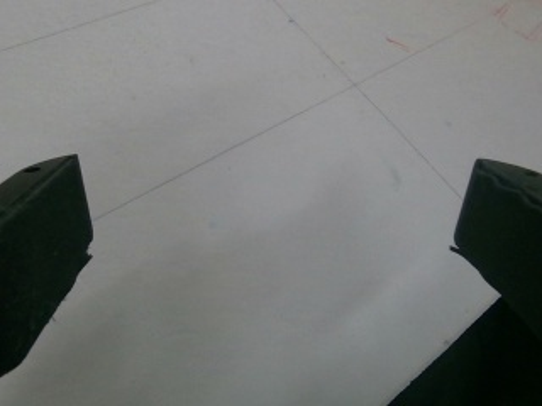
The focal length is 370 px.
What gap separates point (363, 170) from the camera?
6.27 inches

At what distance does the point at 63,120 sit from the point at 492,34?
23.0 cm

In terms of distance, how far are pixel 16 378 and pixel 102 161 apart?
77mm

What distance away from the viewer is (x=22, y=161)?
132mm

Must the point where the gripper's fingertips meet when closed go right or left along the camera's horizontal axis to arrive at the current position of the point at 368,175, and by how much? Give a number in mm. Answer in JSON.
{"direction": "right", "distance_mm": 42}

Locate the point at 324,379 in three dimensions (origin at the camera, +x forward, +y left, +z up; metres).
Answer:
(0.121, -0.017, -0.058)

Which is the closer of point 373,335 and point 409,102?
point 373,335

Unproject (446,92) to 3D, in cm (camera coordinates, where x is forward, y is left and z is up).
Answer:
(18.9, -8.8, 5.6)

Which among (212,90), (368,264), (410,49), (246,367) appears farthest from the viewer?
(410,49)

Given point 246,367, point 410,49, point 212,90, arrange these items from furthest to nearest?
1. point 410,49
2. point 212,90
3. point 246,367

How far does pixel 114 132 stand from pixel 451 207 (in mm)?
143

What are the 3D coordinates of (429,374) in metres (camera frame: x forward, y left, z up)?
(0.129, -0.054, -0.059)

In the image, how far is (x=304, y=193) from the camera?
0.489ft

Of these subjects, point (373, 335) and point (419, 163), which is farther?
point (419, 163)

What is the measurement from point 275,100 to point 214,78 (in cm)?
3.0

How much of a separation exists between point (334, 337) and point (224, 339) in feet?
0.12

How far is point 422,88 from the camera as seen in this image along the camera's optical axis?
0.19m

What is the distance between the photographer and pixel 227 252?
0.436 feet

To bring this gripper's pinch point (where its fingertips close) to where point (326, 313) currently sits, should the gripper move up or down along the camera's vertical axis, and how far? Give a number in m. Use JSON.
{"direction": "down", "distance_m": 0.044}

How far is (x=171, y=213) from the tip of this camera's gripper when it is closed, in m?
0.05

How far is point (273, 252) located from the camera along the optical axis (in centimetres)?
13.6

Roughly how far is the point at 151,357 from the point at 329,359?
0.191 ft

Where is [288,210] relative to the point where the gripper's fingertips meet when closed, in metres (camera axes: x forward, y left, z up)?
(0.037, -0.008, -0.008)

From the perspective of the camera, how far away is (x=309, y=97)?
0.562 feet

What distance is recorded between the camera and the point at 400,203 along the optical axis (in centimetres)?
15.6

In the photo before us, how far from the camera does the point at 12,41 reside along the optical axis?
0.15 m

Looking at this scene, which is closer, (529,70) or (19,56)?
(19,56)
